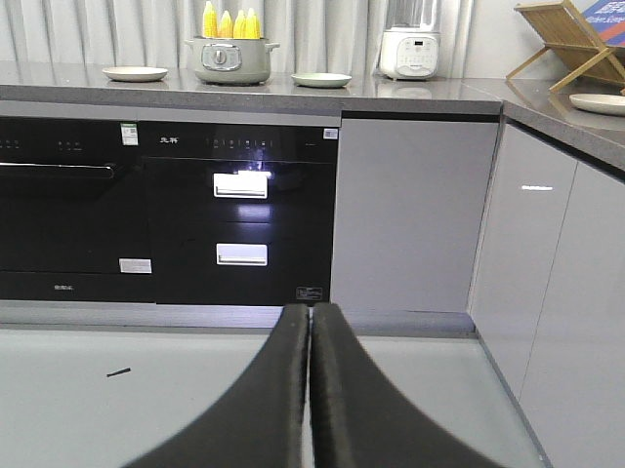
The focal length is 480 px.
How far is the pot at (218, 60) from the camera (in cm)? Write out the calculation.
True size ≈ 23.5 cm
Edge pixels: (192, 60), (269, 61)
Size in the image = √((269 − 192)² + (61 − 60)²) = 77 px
Depth = focal length × true size ÷ size in the image = 480 × 23.5 ÷ 77 = 146.5 cm
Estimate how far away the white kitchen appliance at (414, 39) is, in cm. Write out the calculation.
True size ≈ 20.5 cm
Edge pixels: (382, 39), (438, 39)
Size in the image = 438 − 382 = 56 px
Depth = focal length × true size ÷ size in the image = 480 × 20.5 ÷ 56 = 175.7 cm
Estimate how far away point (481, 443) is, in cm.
126.6
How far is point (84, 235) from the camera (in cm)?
155.9
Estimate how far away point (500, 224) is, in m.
1.394
